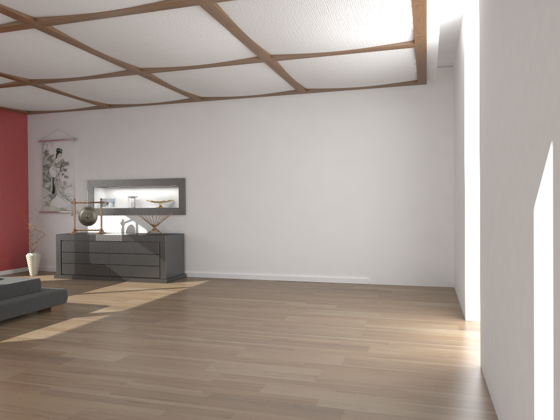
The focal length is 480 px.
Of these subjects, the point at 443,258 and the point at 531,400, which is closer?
the point at 531,400

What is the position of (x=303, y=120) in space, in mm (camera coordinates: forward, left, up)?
(6220, -298, 1147)

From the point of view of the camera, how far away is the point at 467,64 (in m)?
4.05

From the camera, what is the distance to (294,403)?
239 centimetres

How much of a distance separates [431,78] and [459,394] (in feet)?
12.9

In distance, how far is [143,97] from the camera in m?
5.96

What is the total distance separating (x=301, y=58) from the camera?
179 inches

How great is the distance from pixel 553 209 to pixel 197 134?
19.1 feet

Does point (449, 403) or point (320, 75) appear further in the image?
point (320, 75)

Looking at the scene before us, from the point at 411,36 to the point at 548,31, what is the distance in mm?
3000

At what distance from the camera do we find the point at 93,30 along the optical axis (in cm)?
379

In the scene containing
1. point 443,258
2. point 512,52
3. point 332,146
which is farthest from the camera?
point 332,146

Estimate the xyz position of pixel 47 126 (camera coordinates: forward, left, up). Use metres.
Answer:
(7.38, 3.53, 1.28)

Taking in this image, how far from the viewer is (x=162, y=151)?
22.4 feet

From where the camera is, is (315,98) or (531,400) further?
(315,98)

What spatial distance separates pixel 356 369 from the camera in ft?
9.46

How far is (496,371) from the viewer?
7.35ft

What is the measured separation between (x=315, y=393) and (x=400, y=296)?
286cm

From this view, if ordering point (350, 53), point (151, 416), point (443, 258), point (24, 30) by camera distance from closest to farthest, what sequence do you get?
point (151, 416) → point (24, 30) → point (350, 53) → point (443, 258)

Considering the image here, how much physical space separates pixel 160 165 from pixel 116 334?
351 cm

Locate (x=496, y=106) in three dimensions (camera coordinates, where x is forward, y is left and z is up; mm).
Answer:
(2200, -984, 470)

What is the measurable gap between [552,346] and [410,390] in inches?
57.0

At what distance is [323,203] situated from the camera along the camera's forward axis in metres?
6.15
